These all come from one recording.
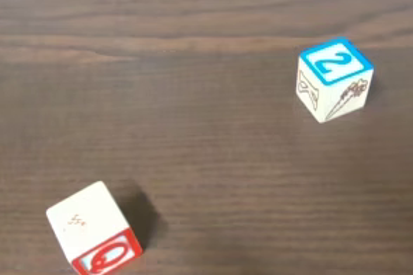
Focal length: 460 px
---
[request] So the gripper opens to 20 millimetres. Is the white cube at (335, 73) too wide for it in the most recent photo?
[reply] Yep
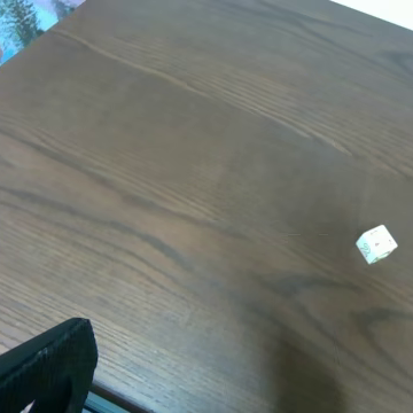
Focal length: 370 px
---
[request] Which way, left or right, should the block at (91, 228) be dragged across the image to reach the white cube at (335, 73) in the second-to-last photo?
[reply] Right
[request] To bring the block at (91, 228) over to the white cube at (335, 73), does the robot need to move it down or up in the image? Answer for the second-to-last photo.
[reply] Up
